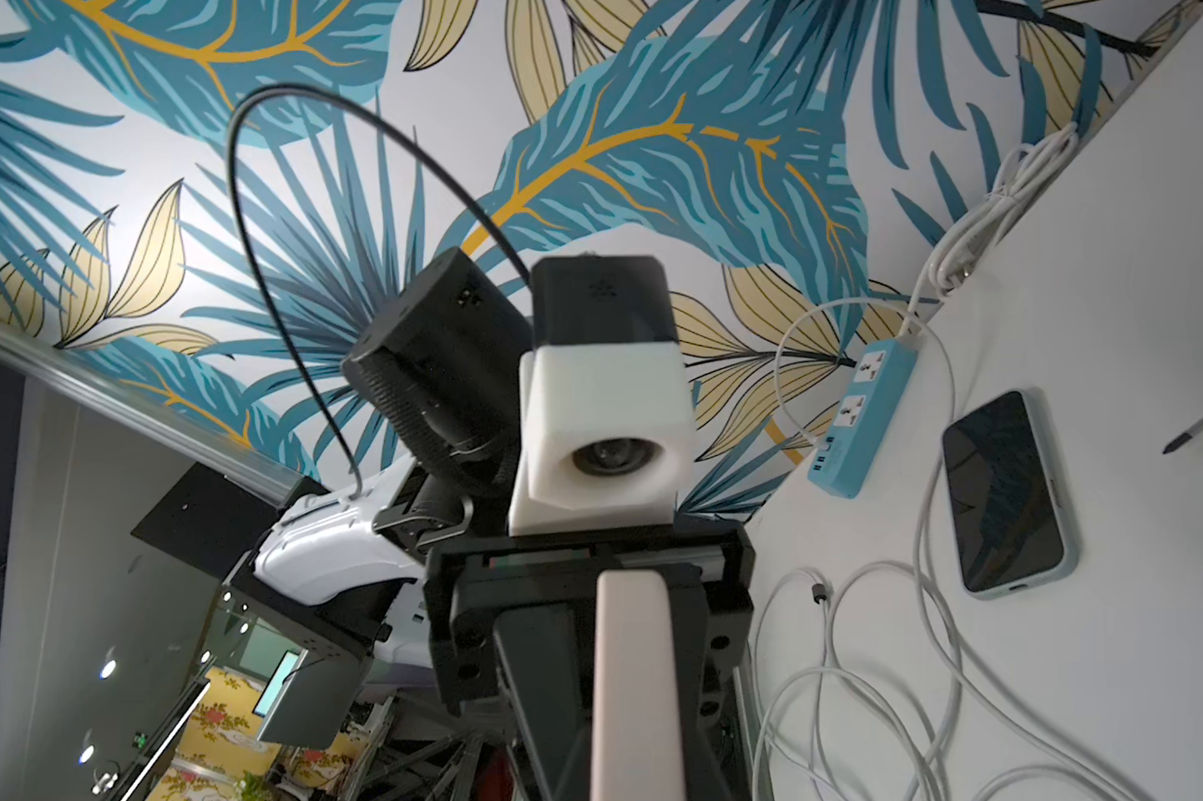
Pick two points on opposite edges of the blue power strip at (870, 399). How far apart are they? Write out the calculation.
True size ~ 16.1 cm
Edges: (829, 491), (897, 341)
Size in pixels = sqrt((897 - 829)**2 + (491 - 341)**2) = 165 px
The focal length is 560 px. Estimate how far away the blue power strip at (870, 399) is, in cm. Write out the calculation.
Depth = focal length * true size / size in pixels = 560 * 16.1 / 165 = 54.6 cm
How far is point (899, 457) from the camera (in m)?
0.536
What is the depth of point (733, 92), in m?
0.565
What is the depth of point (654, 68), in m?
0.554
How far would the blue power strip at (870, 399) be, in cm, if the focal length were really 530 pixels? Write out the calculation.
Depth = focal length * true size / size in pixels = 530 * 16.1 / 165 = 51.7 cm
